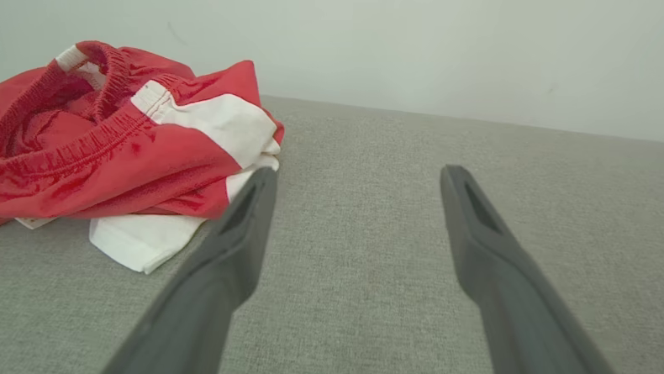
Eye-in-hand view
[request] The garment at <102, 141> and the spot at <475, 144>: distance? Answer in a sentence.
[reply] The distance is about 33 centimeters.
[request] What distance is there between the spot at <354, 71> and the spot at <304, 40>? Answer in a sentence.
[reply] My estimate is 9 centimeters.
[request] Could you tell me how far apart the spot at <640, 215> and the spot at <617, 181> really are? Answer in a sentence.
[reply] My estimate is 5 centimeters.
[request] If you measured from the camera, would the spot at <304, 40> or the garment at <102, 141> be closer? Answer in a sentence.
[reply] The garment at <102, 141> is in front.
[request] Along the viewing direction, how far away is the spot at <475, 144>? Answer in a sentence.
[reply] It's about 41 centimeters away.
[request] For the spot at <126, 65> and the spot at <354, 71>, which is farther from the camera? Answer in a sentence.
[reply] The farther one is the spot at <354, 71>.
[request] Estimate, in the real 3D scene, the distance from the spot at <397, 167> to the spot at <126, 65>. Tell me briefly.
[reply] Roughly 23 centimeters in a straight line.
